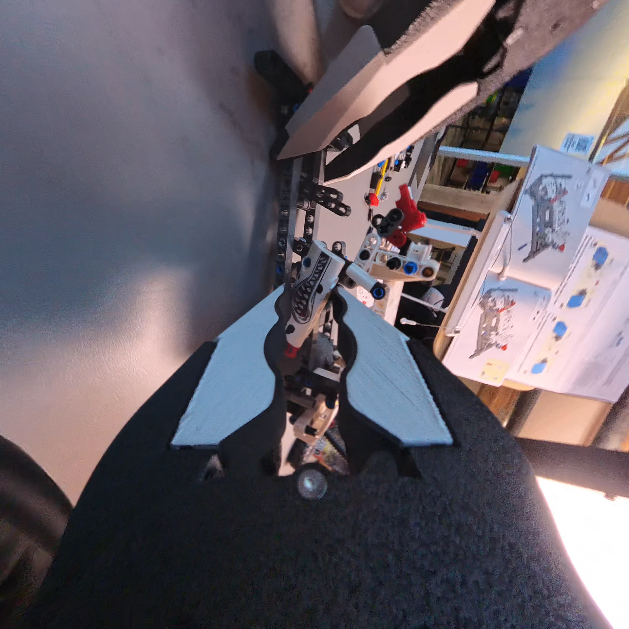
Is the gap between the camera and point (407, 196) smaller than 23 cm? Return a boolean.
True
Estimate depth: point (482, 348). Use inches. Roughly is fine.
About 19 in
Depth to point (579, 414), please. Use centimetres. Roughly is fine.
About 279 cm
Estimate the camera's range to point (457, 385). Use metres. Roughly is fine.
About 0.08 m
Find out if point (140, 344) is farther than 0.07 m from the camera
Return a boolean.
True
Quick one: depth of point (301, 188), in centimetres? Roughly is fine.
About 15 cm
